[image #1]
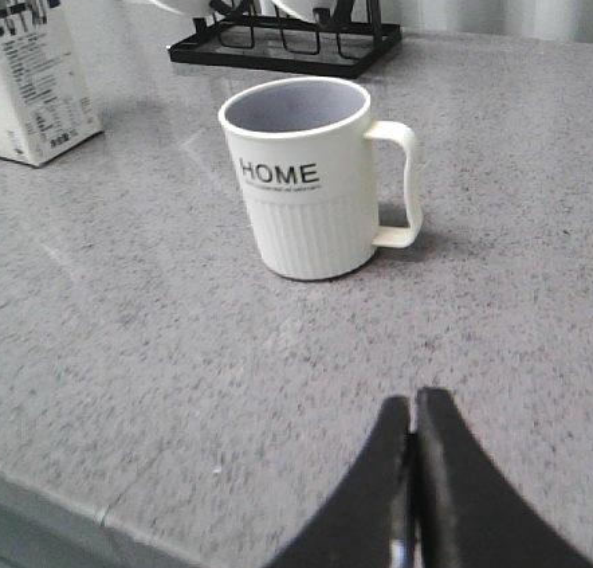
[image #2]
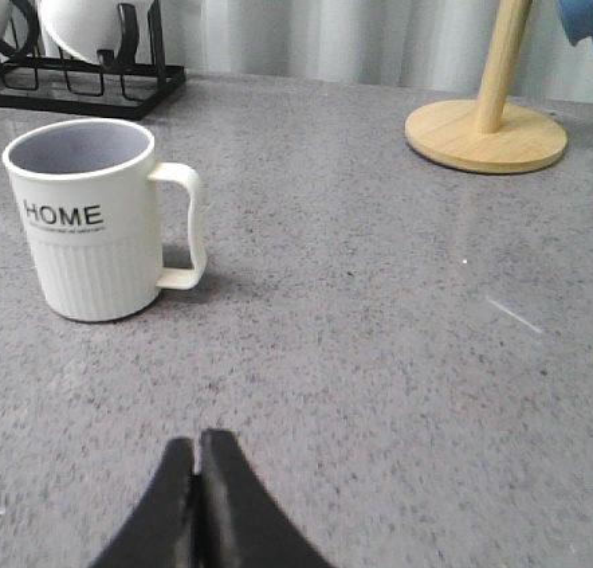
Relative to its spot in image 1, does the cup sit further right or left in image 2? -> Left.
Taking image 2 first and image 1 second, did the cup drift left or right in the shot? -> Right.
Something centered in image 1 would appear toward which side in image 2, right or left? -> Left.
